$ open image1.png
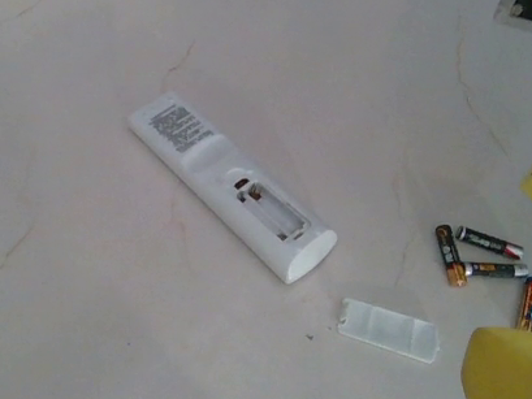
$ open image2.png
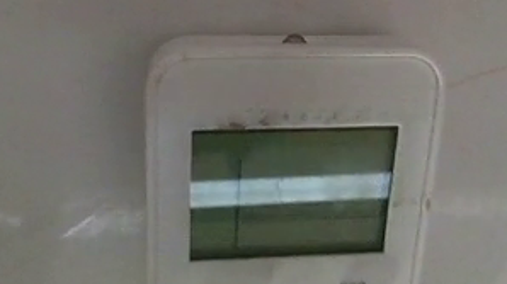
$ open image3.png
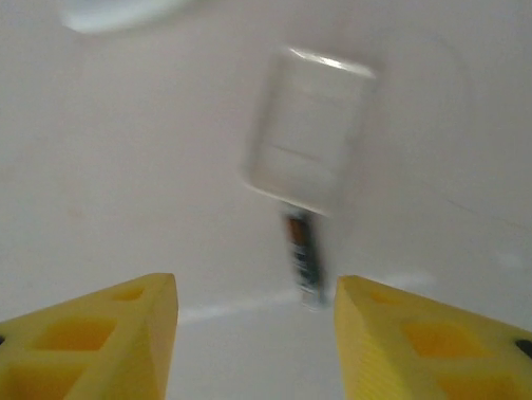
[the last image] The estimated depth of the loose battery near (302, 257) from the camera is 16.3 cm.
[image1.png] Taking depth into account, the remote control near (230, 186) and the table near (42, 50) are 23.4 cm apart.
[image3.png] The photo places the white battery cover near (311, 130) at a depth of 15.7 cm.
